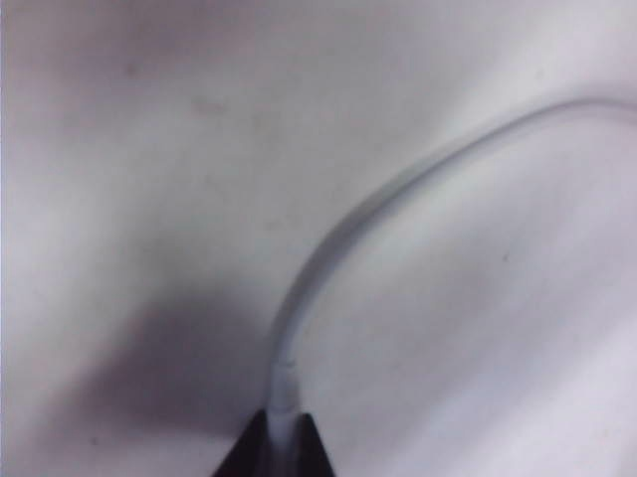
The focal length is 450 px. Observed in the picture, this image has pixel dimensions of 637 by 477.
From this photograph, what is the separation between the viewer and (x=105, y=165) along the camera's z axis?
0.253ft

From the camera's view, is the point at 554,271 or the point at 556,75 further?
the point at 554,271

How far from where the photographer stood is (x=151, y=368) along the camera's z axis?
92mm

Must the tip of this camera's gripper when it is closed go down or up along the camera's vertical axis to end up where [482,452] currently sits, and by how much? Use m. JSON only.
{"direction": "down", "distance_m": 0.028}

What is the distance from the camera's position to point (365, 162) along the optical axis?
0.093 metres

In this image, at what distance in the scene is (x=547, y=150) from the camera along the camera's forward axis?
0.355 feet

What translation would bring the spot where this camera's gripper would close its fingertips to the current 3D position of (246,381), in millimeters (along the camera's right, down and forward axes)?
(-9, -6, 6)

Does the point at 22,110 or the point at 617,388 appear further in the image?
the point at 617,388

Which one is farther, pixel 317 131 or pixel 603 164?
pixel 603 164

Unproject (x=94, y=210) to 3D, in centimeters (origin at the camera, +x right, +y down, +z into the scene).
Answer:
(-4.1, -0.5, 7.9)

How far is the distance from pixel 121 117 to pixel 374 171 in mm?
48

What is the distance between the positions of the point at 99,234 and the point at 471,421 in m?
0.113

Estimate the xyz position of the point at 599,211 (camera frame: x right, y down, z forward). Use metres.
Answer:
(0.073, -0.008, 0.121)

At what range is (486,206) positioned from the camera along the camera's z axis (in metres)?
0.107

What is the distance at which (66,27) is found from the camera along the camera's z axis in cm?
6.9

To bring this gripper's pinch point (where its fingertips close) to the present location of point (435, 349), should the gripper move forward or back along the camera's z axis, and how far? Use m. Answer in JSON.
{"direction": "forward", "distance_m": 0.023}

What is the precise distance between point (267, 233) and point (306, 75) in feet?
0.102

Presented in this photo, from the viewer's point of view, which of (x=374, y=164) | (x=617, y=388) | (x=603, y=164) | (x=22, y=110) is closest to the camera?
(x=22, y=110)

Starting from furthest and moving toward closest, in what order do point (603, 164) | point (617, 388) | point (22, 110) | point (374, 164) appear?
point (617, 388) → point (603, 164) → point (374, 164) → point (22, 110)

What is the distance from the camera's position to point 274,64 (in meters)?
0.080

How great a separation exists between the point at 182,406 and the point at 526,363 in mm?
96

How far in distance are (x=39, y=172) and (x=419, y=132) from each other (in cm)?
7.1

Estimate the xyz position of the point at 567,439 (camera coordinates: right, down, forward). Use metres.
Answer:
(0.082, 0.068, 0.154)

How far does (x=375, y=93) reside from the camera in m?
0.089

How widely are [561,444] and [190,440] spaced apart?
0.409 ft

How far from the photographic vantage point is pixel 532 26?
96 millimetres

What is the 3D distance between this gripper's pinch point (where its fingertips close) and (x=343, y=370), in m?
0.021
